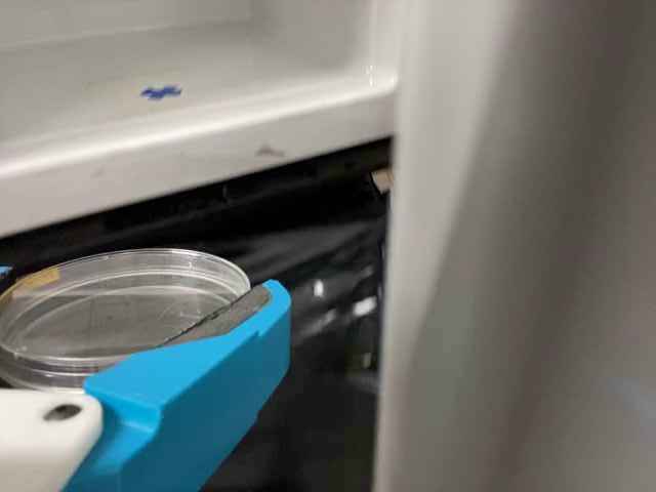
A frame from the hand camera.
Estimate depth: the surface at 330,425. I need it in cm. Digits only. 22.1
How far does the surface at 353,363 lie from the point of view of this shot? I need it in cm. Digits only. 24.8
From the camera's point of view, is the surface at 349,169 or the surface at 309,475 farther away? surface at 349,169
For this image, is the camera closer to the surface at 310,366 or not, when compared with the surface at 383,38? Yes
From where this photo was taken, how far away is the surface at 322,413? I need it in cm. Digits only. 22.6
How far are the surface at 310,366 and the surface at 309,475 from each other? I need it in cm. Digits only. 5.6
